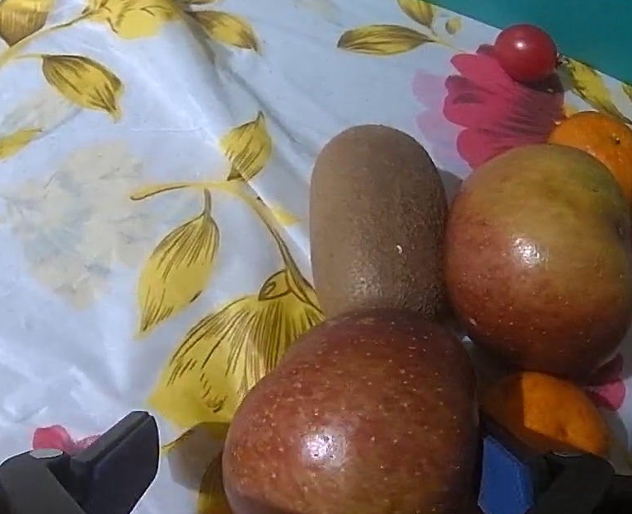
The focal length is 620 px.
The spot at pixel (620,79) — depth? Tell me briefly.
The range from the camera to the spot at pixel (620,79) is 0.288m.
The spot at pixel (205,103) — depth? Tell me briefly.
The range from the camera to the spot at pixel (205,103) is 0.223m.
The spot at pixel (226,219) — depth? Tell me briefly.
The range from the camera to the spot at pixel (226,219) is 0.205m.
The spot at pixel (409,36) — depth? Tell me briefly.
The range from the camera to the spot at pixel (409,36) is 0.273m.
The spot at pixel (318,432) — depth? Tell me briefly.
The range from the camera to the spot at pixel (318,432) is 0.118m.
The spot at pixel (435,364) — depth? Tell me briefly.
The range from the camera to the spot at pixel (435,364) is 0.128m.
